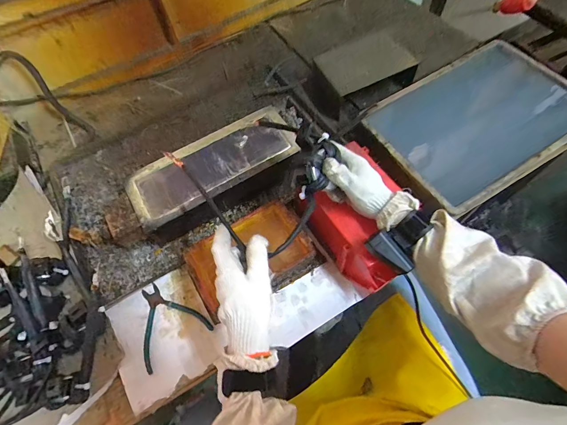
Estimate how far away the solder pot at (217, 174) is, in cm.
65.3
